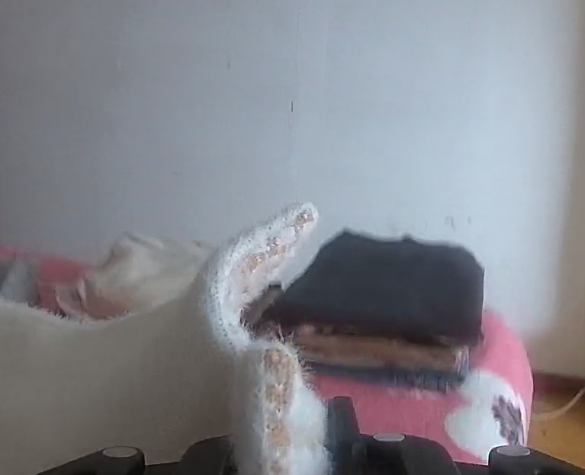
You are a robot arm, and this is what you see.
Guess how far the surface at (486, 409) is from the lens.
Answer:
about 0.64 meters
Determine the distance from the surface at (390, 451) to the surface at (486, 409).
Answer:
about 0.61 meters
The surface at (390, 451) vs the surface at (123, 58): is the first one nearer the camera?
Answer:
yes
